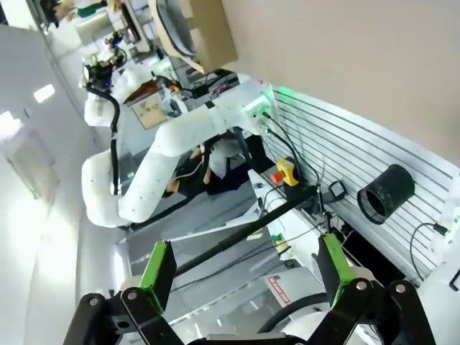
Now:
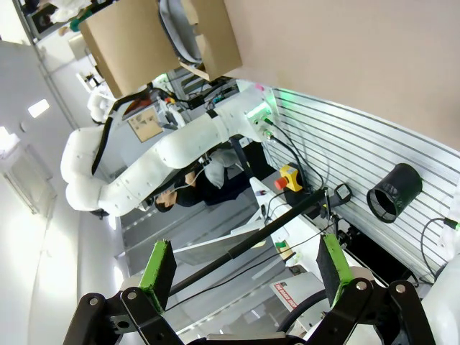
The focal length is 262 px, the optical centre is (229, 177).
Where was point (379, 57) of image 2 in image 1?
[366, 56]
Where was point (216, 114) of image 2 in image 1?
[214, 106]
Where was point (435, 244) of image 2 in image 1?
[426, 247]
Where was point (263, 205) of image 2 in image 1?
[260, 198]
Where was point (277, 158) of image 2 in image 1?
[276, 151]
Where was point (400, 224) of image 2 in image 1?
[392, 225]
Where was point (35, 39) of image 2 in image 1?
[42, 25]
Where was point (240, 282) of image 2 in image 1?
[238, 273]
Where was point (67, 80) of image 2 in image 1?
[74, 65]
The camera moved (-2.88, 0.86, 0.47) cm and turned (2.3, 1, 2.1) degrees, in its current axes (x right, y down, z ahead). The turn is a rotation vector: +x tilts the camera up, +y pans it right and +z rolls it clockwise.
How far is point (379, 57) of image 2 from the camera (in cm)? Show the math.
Match in image 1: (366, 56)
Lens distortion: too large to triangulate
Estimated depth ≈ 23.9 cm
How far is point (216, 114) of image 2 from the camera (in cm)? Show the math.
Match in image 1: (214, 106)
Lens distortion: small
With the camera's turn undone = (214, 106) rotated by (-2.3, -1, -2.1) degrees = (207, 118)
Shift in x = 207 - 216 = -9 px, too small to triangulate
Estimated depth ≈ 82.5 cm
